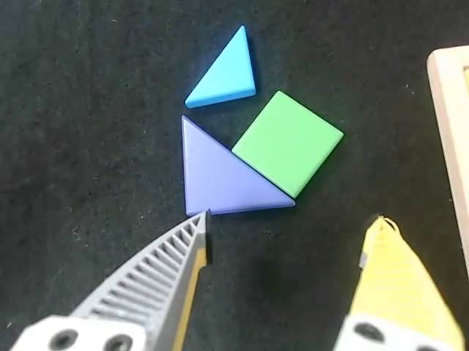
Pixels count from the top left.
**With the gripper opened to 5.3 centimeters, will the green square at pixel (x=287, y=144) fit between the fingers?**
Yes.

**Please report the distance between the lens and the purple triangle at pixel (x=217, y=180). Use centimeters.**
~14.2 centimeters.

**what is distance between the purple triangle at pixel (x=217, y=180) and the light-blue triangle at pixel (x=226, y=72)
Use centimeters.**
~5.1 centimeters.

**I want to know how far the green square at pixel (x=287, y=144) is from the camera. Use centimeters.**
~14.0 centimeters.

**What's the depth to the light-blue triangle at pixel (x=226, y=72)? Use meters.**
~0.155 meters.

